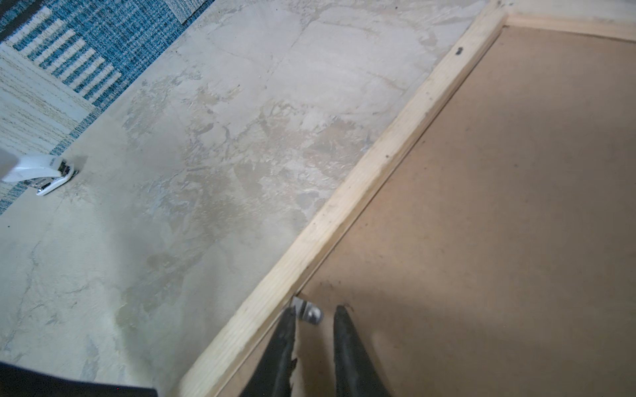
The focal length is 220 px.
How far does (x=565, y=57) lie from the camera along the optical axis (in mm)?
123

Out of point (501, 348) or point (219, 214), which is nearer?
point (501, 348)

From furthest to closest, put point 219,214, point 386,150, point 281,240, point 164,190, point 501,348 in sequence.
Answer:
point 164,190 → point 219,214 → point 281,240 → point 386,150 → point 501,348

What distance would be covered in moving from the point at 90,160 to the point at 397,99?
1.186 feet

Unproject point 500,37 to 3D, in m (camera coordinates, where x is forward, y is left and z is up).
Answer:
(0.143, -0.119, 0.095)

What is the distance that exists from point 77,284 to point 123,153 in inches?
5.41

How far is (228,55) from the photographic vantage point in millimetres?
272

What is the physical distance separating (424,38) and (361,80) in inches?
2.16

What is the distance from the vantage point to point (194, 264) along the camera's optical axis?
15.4cm

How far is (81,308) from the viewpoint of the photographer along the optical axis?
17.4cm

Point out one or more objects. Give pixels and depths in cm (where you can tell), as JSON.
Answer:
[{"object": "small metal clip", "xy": [307, 313], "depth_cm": 10.8}, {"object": "white stapler", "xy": [41, 174]}]

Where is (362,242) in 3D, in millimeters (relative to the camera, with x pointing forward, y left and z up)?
(117, -25, -23)

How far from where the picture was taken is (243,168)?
0.18 m

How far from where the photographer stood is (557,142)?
10.6 cm

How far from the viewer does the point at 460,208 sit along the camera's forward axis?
0.11m

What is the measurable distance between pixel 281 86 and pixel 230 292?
0.17 meters

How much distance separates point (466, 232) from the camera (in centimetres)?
10.3

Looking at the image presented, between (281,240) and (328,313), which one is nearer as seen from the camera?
(328,313)
